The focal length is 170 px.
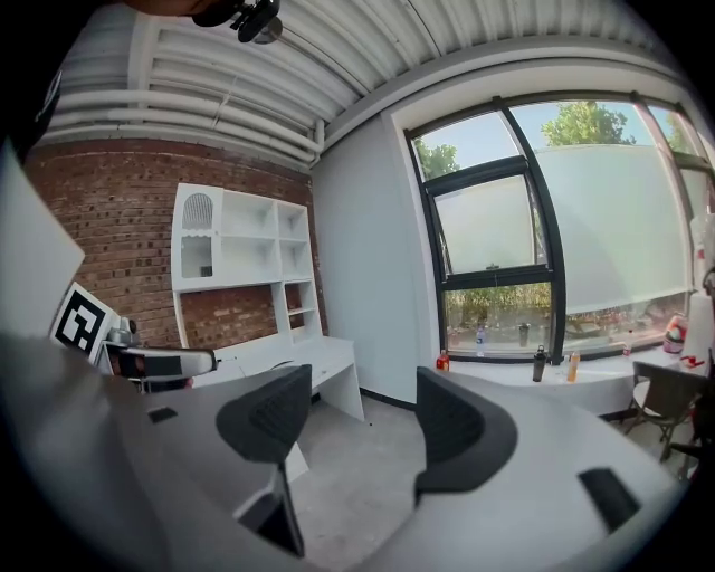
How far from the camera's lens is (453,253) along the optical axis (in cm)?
130.7

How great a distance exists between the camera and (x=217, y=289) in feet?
3.51

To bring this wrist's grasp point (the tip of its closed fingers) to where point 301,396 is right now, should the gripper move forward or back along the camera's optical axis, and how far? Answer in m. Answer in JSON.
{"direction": "back", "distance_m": 0.026}

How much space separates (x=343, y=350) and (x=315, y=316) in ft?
1.47

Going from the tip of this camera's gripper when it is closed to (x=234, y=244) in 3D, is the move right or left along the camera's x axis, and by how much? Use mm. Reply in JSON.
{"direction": "left", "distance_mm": 949}

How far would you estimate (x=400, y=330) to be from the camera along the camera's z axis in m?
1.30

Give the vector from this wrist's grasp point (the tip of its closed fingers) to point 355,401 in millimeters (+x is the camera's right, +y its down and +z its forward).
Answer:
(-32, 922, 1156)

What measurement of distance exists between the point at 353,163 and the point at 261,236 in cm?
110.4

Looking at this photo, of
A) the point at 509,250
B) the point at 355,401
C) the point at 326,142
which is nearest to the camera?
the point at 509,250

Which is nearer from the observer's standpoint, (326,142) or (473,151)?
(473,151)

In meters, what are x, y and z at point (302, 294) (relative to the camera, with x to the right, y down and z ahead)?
(-0.547, 0.074, 1.531)

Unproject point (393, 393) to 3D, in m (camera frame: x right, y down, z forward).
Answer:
(0.309, 0.996, 1.393)

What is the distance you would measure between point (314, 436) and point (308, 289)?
124.9 cm

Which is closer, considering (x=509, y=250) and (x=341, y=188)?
(x=509, y=250)

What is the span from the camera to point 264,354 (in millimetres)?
1082

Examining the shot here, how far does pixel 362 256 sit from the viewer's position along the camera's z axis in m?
1.47

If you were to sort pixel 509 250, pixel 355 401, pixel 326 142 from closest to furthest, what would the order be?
pixel 509 250 < pixel 355 401 < pixel 326 142

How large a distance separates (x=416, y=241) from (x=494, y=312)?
2.762 feet

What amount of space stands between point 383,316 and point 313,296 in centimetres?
62.8

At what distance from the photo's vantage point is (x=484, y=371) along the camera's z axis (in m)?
1.05

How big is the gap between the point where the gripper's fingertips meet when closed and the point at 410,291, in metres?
1.18

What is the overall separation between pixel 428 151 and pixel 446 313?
4.970ft

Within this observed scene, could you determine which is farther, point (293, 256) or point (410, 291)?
point (293, 256)

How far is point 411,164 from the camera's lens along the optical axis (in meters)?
1.27

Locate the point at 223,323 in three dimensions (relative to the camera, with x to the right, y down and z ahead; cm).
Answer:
(-106.5, 28.8, 109.0)

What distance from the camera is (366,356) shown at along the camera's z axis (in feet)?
5.08

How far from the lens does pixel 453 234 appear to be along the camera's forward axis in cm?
128.7
